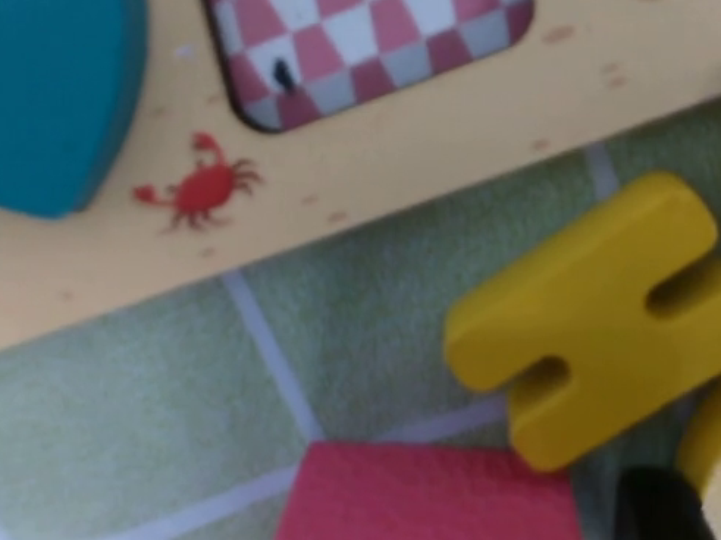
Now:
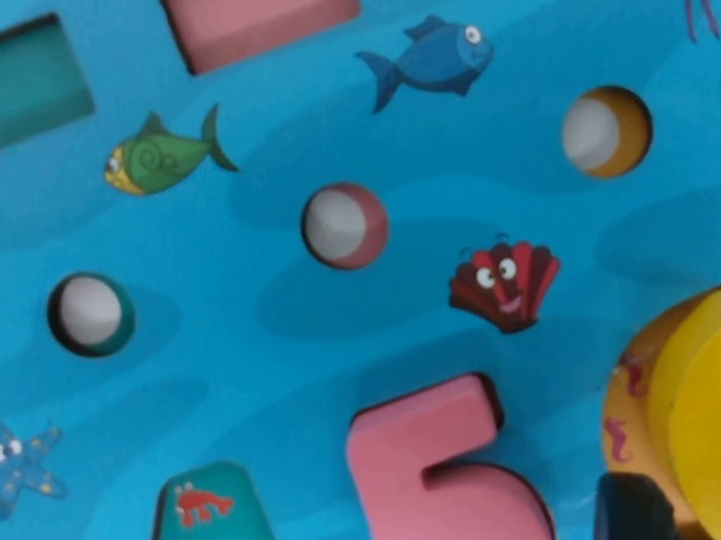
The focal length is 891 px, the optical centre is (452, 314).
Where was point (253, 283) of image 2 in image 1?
out of view
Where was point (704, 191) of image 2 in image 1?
out of view
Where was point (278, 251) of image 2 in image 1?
out of view
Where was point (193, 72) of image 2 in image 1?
out of view
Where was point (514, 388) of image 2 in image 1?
out of view
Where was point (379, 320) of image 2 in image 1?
out of view
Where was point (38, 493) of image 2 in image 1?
out of view
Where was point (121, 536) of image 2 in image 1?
out of view
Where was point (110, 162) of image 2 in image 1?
out of view
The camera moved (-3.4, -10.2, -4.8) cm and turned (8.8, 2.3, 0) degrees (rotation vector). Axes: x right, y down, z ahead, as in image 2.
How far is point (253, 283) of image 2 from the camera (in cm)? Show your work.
Match in image 1: out of view, so can't triangulate
Estimated depth ~ 12.5 cm
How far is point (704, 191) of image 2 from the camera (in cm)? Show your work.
Match in image 1: out of view, so can't triangulate
Estimated depth ~ 12.4 cm
